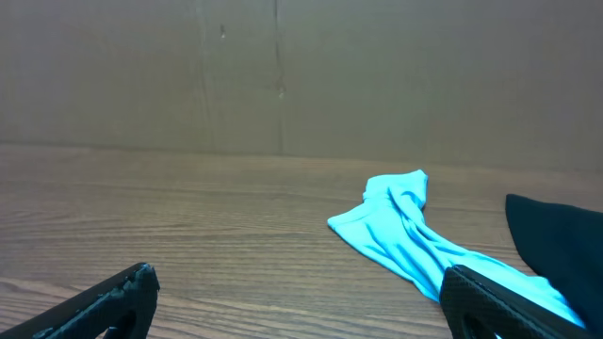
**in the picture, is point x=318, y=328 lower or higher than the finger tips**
lower

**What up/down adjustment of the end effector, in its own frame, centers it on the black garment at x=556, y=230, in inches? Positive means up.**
-6.5

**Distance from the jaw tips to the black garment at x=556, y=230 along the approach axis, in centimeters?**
25.4

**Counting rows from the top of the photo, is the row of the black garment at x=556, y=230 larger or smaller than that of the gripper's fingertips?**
smaller

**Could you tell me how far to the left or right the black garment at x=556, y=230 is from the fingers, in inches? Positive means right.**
13.0

